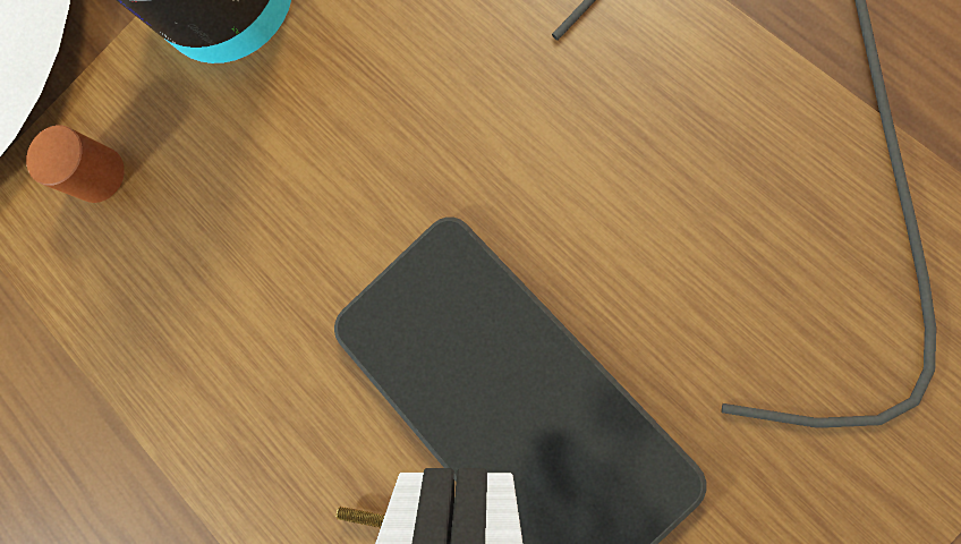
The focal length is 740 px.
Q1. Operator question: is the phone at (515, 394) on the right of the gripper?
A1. Yes.

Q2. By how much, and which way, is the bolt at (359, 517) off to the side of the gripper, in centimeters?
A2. 4.2 to the left

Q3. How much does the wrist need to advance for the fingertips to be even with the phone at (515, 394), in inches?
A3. 4.3

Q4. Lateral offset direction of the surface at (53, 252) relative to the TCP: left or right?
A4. left

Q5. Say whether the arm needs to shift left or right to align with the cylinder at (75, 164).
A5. left

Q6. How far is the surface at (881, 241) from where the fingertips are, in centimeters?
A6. 19.3

